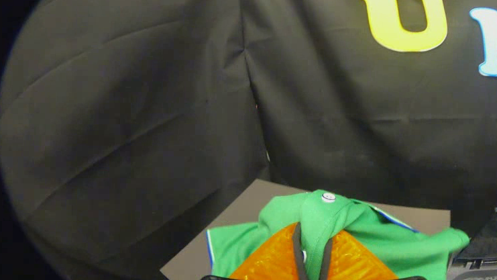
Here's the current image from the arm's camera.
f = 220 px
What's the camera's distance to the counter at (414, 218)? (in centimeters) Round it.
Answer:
~23 centimeters
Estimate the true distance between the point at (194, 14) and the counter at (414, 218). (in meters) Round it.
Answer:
~0.96 meters
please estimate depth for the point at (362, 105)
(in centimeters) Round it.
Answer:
~70 centimeters
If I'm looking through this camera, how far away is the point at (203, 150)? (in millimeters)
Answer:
~797 millimeters
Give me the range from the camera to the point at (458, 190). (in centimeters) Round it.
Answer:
~55 centimeters
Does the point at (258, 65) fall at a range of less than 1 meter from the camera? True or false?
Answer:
true
